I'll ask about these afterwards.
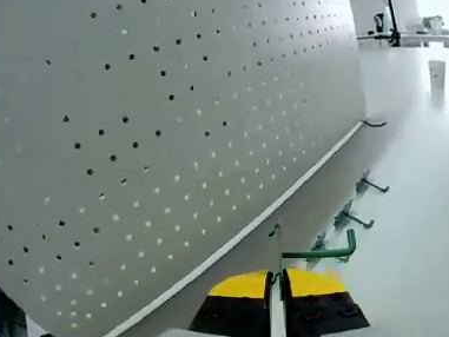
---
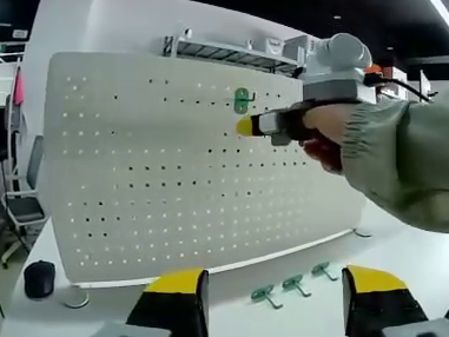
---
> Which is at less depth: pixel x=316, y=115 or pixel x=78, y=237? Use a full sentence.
Comparing pixel x=316, y=115 with pixel x=78, y=237, the nearer to the camera is pixel x=316, y=115.
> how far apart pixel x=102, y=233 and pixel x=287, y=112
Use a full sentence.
A straight line from pixel x=102, y=233 to pixel x=287, y=112 would be 32.7 cm long.
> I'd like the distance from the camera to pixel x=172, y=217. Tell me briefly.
Pixel x=172, y=217 is at a depth of 39.9 cm.
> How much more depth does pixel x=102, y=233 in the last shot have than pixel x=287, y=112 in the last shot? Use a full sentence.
Seen from the camera, pixel x=102, y=233 in the last shot lies further off than pixel x=287, y=112 in the last shot by about 9.2 cm.
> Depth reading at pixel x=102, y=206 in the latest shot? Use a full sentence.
The range from the camera to pixel x=102, y=206 in the latest shot is 34.8 cm.
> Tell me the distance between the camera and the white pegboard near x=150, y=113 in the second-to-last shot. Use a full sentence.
Seen from the camera, the white pegboard near x=150, y=113 in the second-to-last shot lies at a depth of 22.8 cm.
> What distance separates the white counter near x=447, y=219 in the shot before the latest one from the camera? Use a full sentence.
The range from the camera to the white counter near x=447, y=219 in the shot before the latest one is 21.2 cm.
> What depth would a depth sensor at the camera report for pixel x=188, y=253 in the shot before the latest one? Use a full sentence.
Along the camera's viewing axis, pixel x=188, y=253 in the shot before the latest one is 28.7 cm out.
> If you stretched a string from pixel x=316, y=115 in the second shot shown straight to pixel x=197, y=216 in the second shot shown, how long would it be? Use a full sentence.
The estimated distance from pixel x=197, y=216 in the second shot shown to pixel x=316, y=115 in the second shot shown is 26.4 cm.
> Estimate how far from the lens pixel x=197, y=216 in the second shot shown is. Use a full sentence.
From the look of it, pixel x=197, y=216 in the second shot shown is 41.6 cm from the camera.
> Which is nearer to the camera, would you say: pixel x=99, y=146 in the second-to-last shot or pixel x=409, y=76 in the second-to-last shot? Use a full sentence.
Between pixel x=99, y=146 in the second-to-last shot and pixel x=409, y=76 in the second-to-last shot, the one closer to the camera is pixel x=99, y=146 in the second-to-last shot.
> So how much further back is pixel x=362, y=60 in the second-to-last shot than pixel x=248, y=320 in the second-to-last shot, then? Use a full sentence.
Seen from the camera, pixel x=362, y=60 in the second-to-last shot lies further off than pixel x=248, y=320 in the second-to-last shot by about 111.8 cm.
